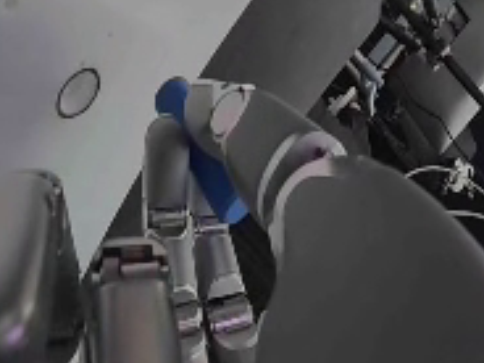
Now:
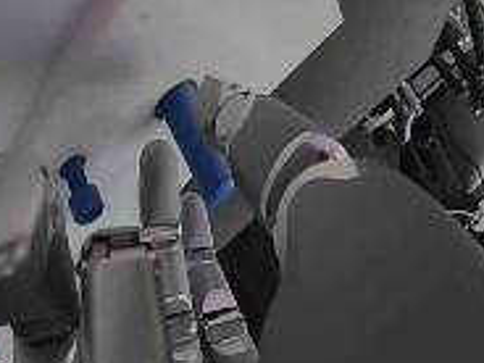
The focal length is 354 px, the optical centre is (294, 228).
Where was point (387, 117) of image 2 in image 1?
[350, 95]
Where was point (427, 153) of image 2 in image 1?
[396, 125]
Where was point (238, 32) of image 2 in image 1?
[136, 8]
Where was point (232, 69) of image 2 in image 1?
[142, 51]
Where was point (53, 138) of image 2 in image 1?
out of view
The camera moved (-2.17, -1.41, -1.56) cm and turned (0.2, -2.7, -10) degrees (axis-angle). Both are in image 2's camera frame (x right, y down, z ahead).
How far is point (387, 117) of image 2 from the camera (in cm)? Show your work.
Same point in image 1: (350, 95)
Lens distortion: too large to triangulate
Depth by eye ≈ 153.7 cm
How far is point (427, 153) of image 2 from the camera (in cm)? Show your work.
Same point in image 1: (396, 125)
Lens distortion: too large to triangulate
Depth by eye ≈ 258.0 cm
